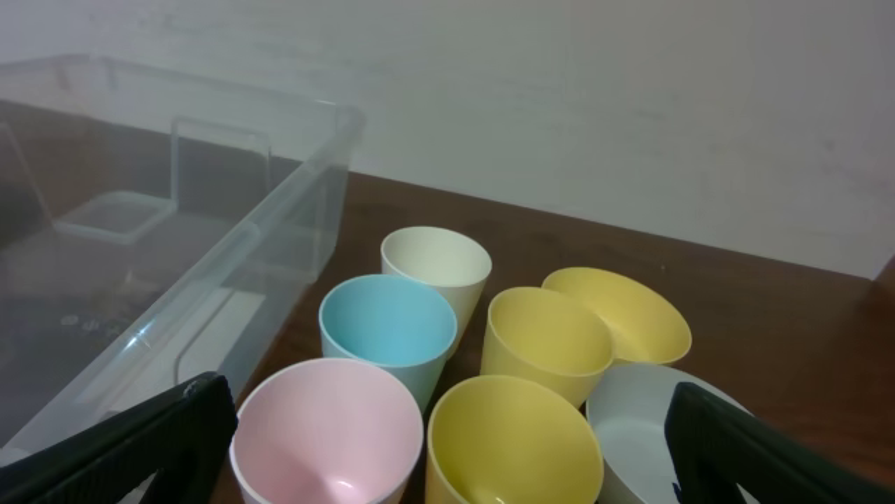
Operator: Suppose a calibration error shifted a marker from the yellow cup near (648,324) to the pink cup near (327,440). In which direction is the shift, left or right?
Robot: left
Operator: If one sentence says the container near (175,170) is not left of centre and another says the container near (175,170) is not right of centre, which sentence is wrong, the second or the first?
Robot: the first
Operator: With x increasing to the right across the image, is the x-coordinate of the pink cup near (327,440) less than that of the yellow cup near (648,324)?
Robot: yes
